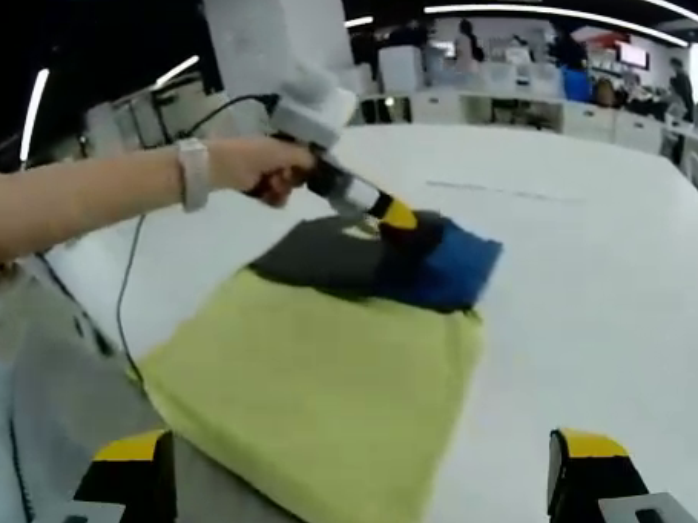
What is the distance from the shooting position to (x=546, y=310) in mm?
301

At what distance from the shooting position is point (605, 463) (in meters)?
0.062

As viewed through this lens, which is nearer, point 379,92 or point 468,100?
point 468,100

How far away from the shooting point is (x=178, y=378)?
0.317 metres

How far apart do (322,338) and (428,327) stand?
110 millimetres

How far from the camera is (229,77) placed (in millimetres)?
2898

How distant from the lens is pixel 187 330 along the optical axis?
0.380 metres

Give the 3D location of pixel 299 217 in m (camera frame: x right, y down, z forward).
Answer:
(-0.093, -0.085, 0.609)

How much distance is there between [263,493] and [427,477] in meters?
0.129

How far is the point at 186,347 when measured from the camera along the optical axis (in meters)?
0.355

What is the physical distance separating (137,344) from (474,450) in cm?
44.5

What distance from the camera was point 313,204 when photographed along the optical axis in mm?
646

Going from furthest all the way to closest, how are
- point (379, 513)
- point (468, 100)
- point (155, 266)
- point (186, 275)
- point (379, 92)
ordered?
point (379, 92), point (468, 100), point (155, 266), point (186, 275), point (379, 513)

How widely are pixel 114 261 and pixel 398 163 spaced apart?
0.765 m

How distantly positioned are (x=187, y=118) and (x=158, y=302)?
7.274 meters

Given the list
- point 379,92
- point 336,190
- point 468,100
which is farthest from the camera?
point 379,92

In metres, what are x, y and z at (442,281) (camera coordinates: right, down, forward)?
(0.108, 0.022, 0.363)

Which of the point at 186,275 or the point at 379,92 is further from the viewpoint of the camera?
the point at 379,92

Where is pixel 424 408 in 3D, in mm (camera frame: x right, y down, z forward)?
(62, 120, 242)

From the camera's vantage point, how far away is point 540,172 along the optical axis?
617mm

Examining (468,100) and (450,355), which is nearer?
(450,355)

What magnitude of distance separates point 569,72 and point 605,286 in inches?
92.27

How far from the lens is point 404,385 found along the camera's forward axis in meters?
0.265
